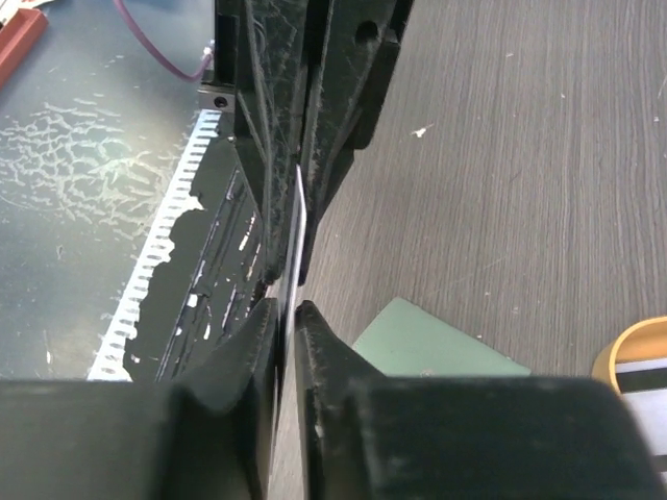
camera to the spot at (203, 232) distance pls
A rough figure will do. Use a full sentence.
Seen from the camera, the spot at (203, 232) lies at a depth of 418 mm.
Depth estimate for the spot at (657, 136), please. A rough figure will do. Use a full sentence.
The distance from the camera to the spot at (657, 136) is 389 mm.
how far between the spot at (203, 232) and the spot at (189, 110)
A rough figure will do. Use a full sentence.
The actual distance between the spot at (203, 232) and the spot at (189, 110) is close to 163 mm.
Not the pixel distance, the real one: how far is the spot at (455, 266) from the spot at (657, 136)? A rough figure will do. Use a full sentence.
Going straight from the spot at (455, 266) to the spot at (657, 136) covers 197 mm.
